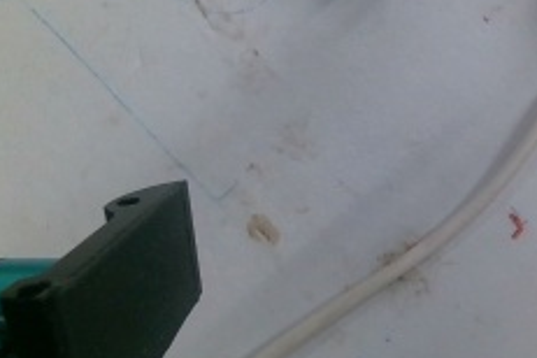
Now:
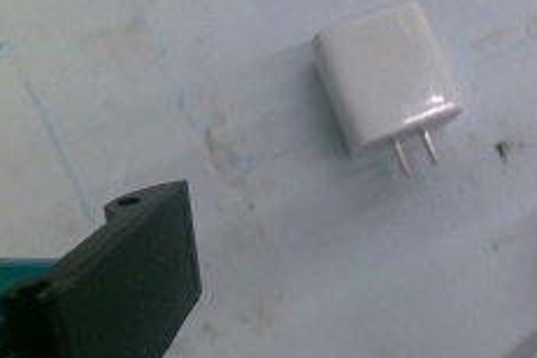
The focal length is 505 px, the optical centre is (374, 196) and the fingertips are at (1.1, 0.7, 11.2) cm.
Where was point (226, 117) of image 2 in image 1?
out of view
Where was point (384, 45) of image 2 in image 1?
out of view
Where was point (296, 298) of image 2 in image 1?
[319, 119]
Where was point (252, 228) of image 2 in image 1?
[262, 72]
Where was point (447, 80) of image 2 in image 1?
out of view
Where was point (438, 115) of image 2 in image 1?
out of view
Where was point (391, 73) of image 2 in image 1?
out of view
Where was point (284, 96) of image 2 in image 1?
out of view
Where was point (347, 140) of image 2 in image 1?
out of view
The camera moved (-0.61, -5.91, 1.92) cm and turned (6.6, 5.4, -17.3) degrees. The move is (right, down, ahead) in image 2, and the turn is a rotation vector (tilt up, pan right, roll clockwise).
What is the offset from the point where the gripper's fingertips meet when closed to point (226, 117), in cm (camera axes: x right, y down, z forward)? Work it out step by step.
In image 1: out of view, so can't triangulate
Depth ≈ 21.2 cm
Right of the camera = (x - centre x) * depth / focal length = (226 - 374) * 21.2 / 505 = -6.2 cm
Down from the camera = (y - centre y) * depth / focal length = (117 - 196) * 21.2 / 505 = -3.3 cm
From the fingertips = (right, down, depth) - fingertips = (-6.2, -3.3, 21.2) - (1.1, 0.7, 11.2) = (-7.3, -4.0, 10.0) cm
Would closing now pinch that exact spot? no
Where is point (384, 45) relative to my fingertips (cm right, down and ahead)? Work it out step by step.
In image 1: out of view, so can't triangulate
Depth ≈ 20.0 cm
Right of the camera = (x - centre x) * depth / focal length = (384 - 374) * 20.0 / 505 = 0.4 cm
Down from the camera = (y - centre y) * depth / focal length = (45 - 196) * 20.0 / 505 = -6.0 cm
From the fingertips = (right, down, depth) - fingertips = (0.4, -6.0, 20.0) - (1.1, 0.7, 11.2) = (-0.7, -6.7, 8.8) cm
Would closing now pinch that exact spot? no
